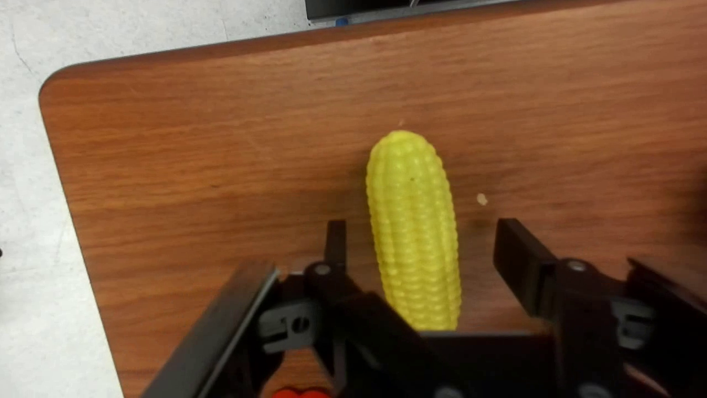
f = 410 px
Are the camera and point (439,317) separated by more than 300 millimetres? No.
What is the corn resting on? The wooden tabletop
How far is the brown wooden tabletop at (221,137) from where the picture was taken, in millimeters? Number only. 185
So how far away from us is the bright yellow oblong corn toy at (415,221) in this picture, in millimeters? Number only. 165
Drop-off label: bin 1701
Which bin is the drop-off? The drop-off is bin 1701.
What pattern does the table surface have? It has a streaky wood-grain pattern.
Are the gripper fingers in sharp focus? No, the gripper fingers look somewhat blurry.
